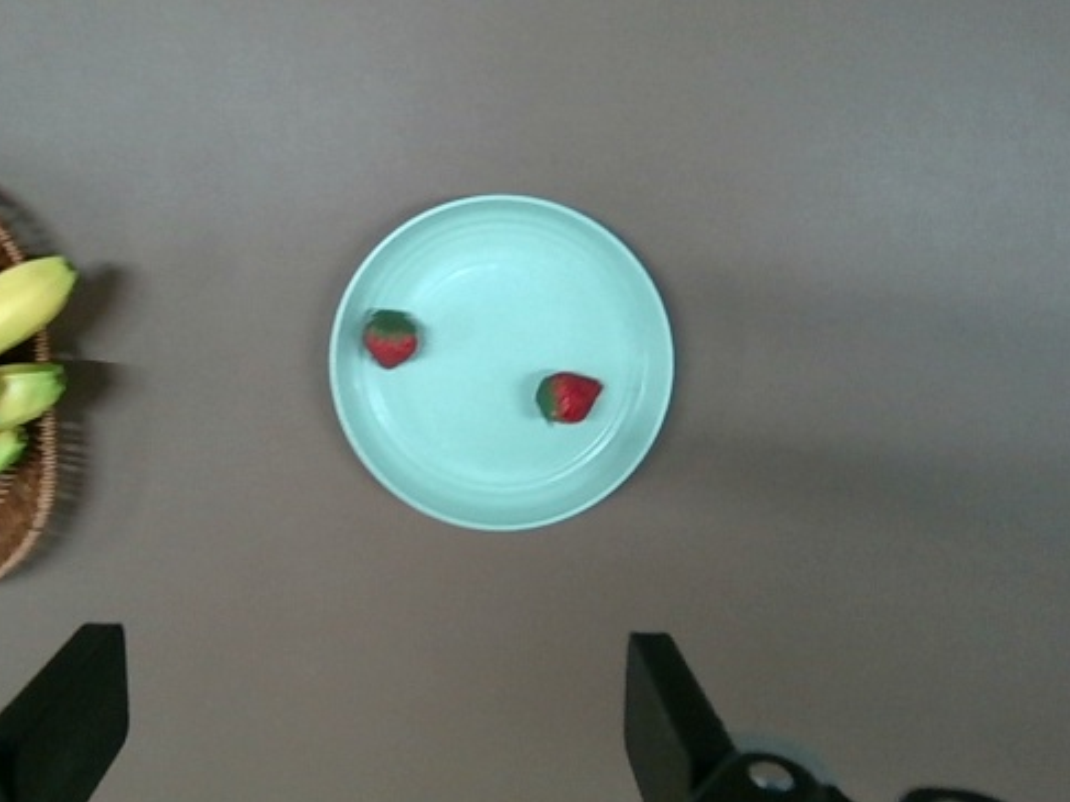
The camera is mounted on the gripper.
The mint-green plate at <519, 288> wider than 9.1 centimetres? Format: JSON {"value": true}
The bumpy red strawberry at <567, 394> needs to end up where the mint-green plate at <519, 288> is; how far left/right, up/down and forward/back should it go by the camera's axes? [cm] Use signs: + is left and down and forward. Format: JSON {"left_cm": 2.7, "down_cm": -6.3, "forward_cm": 1.4}
